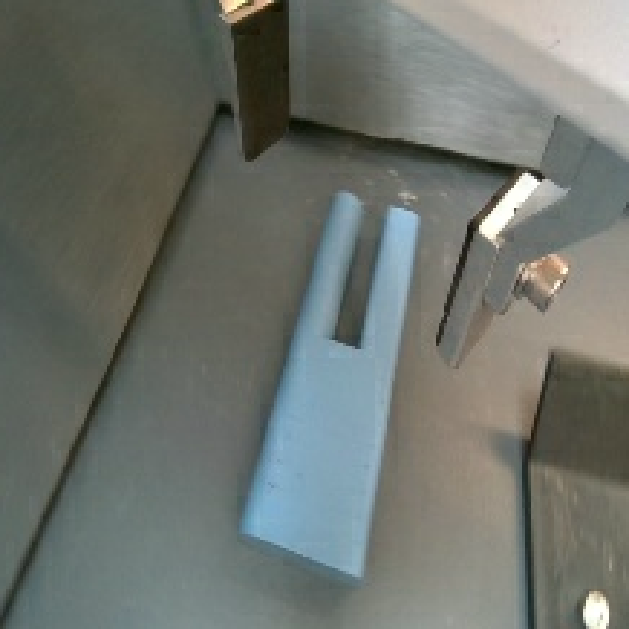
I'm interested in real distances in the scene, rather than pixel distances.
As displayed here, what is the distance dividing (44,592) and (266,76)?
0.179m

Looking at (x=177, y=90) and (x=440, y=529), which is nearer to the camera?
(x=440, y=529)

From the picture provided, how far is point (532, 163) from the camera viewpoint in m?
0.284

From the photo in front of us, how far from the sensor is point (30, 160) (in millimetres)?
211

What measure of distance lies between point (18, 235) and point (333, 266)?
147mm

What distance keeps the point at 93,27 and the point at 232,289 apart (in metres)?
0.131

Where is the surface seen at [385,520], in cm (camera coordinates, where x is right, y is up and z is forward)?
(3.2, -7.0, 20.2)

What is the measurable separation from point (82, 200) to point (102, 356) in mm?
60

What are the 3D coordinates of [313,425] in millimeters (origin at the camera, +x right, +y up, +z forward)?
(-1, -37, 200)

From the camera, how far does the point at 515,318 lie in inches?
9.81

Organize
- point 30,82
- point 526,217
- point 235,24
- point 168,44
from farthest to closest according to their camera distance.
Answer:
point 168,44
point 30,82
point 235,24
point 526,217

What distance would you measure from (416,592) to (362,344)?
0.085 m

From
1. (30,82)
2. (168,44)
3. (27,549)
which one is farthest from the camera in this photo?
(168,44)

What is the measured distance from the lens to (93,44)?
0.802ft

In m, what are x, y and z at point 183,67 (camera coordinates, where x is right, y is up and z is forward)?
(-0.084, 0.119, 0.290)

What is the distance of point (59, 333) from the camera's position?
21.0 centimetres

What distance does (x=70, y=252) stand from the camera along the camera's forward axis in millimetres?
219

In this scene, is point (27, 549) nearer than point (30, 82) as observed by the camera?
Yes

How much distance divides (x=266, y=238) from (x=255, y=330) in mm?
49

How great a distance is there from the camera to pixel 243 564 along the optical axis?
0.635 feet

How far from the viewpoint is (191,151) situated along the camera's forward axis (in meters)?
0.286

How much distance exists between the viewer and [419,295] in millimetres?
255

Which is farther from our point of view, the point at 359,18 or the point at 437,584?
the point at 359,18
